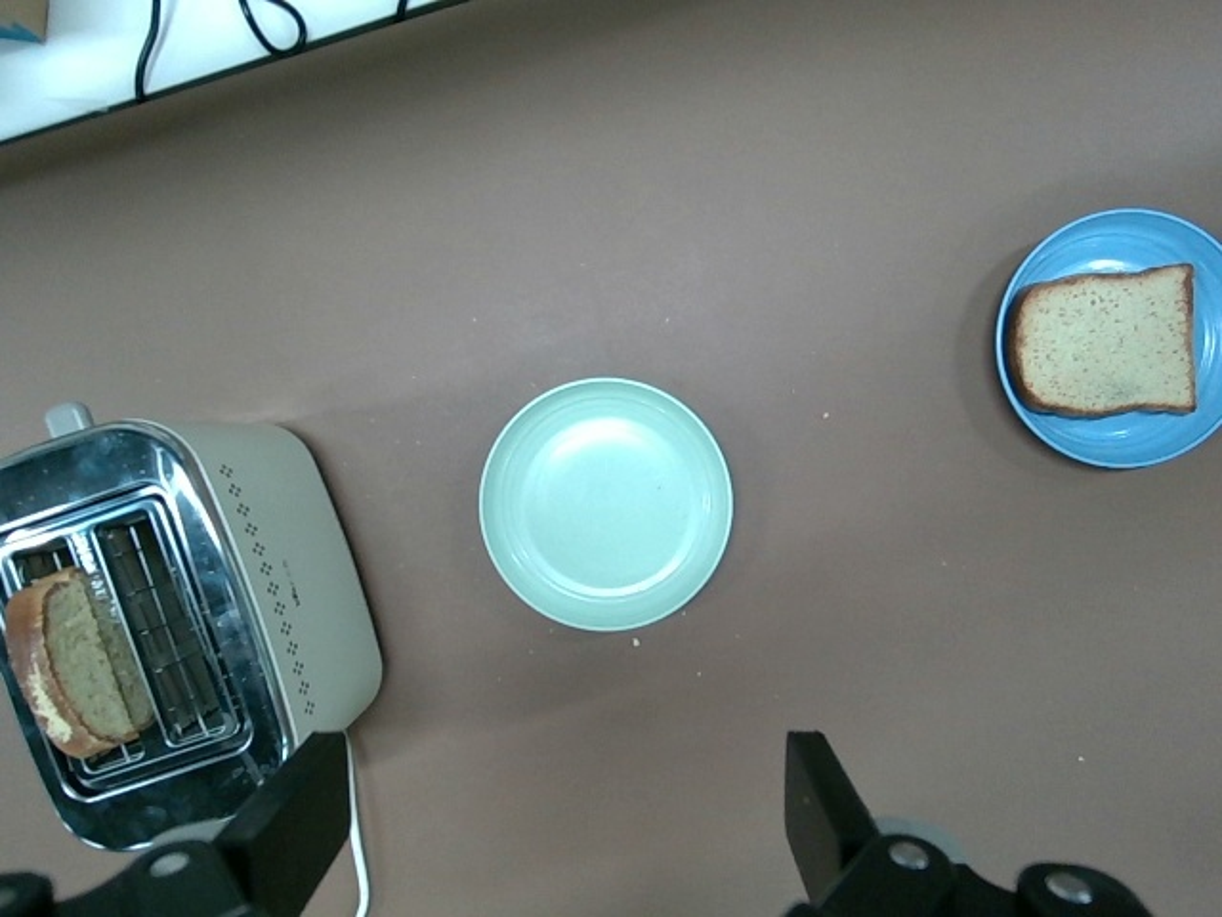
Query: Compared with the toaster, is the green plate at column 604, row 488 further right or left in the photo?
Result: Right.
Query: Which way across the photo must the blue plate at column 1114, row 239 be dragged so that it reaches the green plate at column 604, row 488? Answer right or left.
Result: Left.
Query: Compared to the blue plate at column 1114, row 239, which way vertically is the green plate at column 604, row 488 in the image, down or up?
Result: Down.
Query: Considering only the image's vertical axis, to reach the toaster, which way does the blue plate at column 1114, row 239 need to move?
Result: Down.
